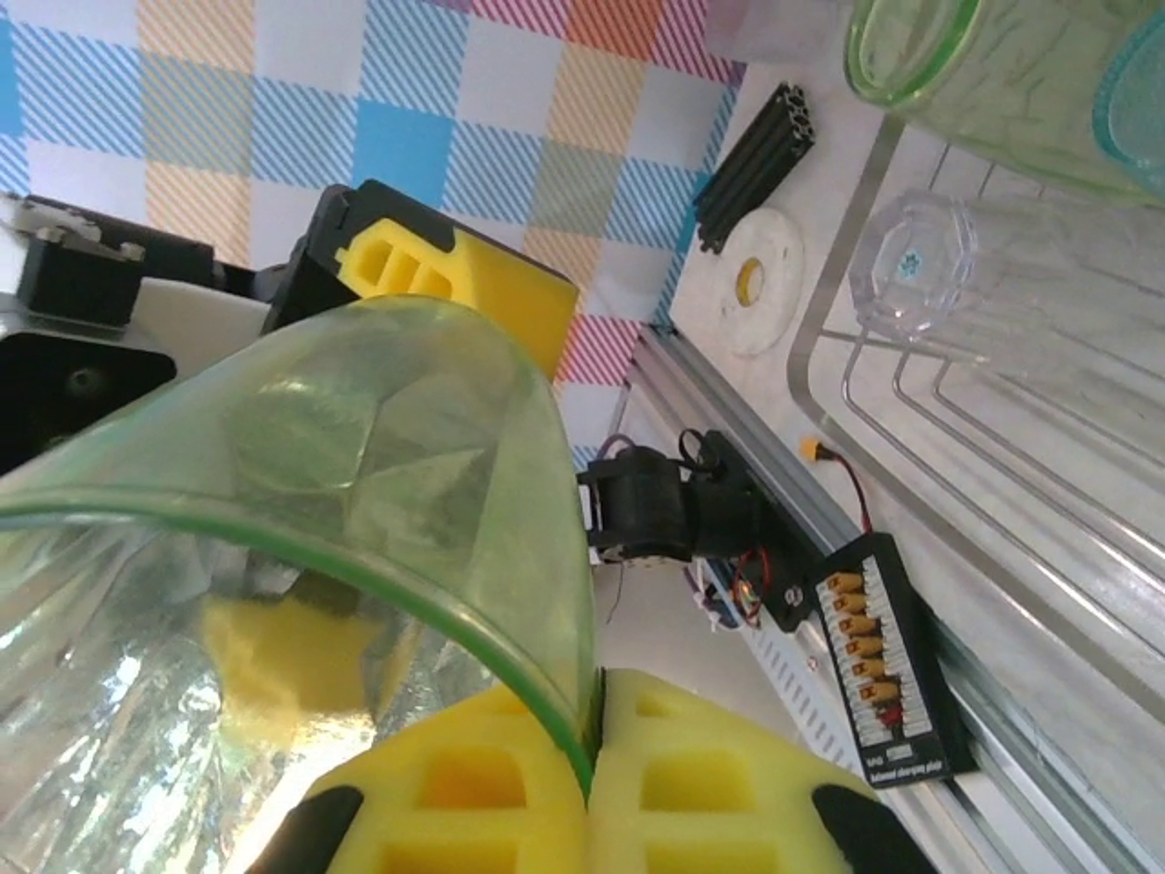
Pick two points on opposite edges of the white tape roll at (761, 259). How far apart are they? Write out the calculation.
Actual size ≈ 12.2 cm
Edge pixels: (752, 353), (765, 208)
Apparent size = √((765 − 752)² + (353 − 208)²) = 146 px
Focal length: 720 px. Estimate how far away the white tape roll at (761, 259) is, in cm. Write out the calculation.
Depth = focal length × actual size ÷ apparent size = 720 × 12.2 ÷ 146 = 60.2 cm
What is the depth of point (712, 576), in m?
0.643
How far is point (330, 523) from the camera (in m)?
0.070
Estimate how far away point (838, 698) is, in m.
0.487
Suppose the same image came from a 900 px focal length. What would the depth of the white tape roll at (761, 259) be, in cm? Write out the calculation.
Depth = focal length × actual size ÷ apparent size = 900 × 12.2 ÷ 146 = 75.2 cm
